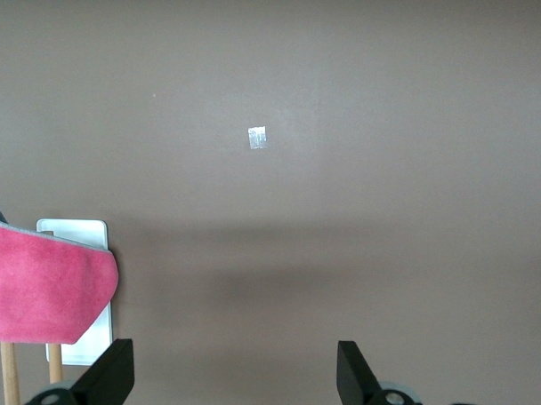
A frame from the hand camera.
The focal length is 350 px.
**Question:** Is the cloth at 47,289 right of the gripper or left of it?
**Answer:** Left

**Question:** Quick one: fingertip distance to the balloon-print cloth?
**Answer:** I don't see the balloon-print cloth anywhere in the frame.

